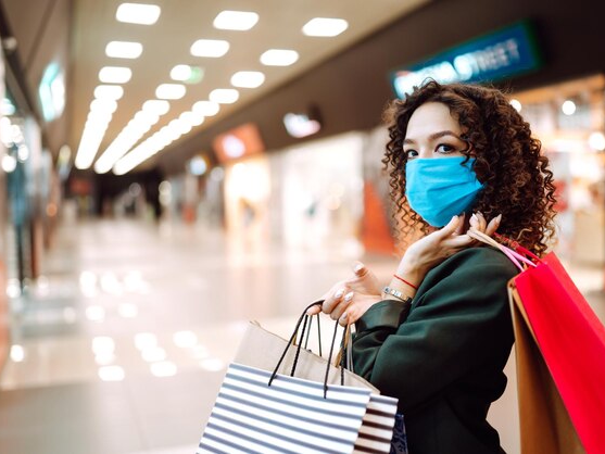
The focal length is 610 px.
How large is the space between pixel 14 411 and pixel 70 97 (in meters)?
13.1

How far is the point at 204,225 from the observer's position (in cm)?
2808

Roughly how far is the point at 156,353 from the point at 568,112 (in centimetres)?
767

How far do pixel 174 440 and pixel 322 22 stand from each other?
7.47 meters

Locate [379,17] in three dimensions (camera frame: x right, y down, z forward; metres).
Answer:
(1.18, -3.20, 9.33)

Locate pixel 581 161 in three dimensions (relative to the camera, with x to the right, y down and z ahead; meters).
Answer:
(5.35, -1.26, 11.61)

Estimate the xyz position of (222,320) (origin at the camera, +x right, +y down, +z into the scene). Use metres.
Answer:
(-0.83, 0.97, 6.34)

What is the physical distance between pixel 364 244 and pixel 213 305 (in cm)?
676

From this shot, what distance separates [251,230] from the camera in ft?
70.5

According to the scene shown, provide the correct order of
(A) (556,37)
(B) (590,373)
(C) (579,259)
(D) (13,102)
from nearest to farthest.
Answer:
(B) (590,373), (A) (556,37), (D) (13,102), (C) (579,259)

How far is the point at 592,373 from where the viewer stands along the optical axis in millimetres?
991

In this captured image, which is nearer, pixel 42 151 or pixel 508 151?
pixel 508 151

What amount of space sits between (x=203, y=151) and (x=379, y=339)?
79.6 ft

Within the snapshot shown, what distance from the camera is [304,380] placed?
107 centimetres

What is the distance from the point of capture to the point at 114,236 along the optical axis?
22.7 m

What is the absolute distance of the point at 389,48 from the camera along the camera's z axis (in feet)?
32.6

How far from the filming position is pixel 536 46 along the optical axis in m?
6.88

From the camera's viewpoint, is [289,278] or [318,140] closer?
[289,278]

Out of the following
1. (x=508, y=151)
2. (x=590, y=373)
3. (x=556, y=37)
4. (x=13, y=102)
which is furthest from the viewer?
(x=13, y=102)

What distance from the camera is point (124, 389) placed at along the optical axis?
4103 millimetres

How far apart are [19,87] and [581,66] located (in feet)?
23.3

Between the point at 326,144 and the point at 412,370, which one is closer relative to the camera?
the point at 412,370

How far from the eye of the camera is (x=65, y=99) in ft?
48.5
